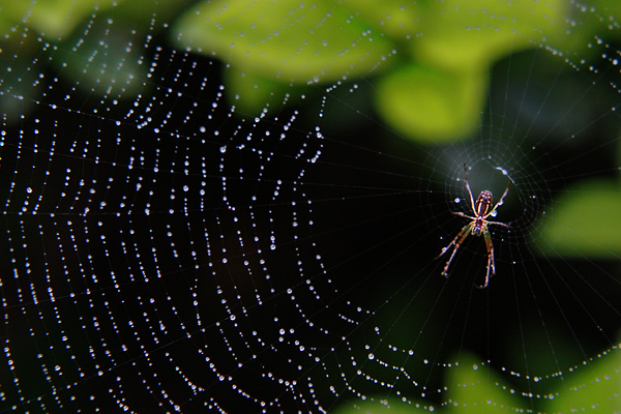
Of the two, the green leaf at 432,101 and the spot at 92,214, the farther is the spot at 92,214.
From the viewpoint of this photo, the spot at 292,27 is 16 centimeters away.
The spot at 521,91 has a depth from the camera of 19 centimeters.
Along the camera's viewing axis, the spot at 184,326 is 22 centimeters out.
